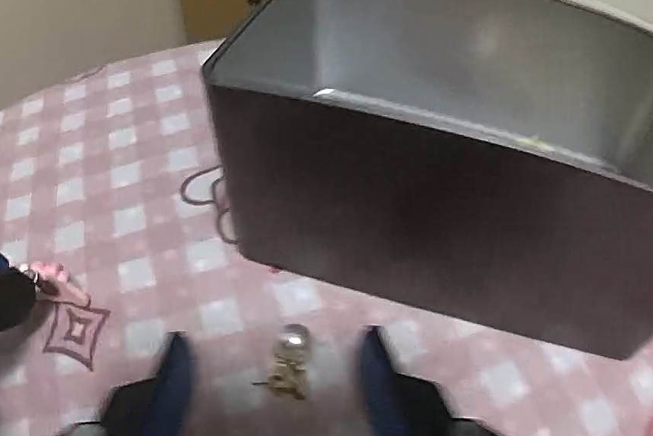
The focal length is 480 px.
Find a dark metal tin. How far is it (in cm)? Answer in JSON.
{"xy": [470, 227], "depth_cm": 10.4}
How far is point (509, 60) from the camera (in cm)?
15.6
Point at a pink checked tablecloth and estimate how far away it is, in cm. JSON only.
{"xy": [127, 198], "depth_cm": 17.5}
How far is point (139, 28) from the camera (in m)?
0.845
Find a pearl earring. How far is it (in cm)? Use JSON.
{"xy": [292, 364], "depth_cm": 12.9}
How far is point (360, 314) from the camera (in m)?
0.140
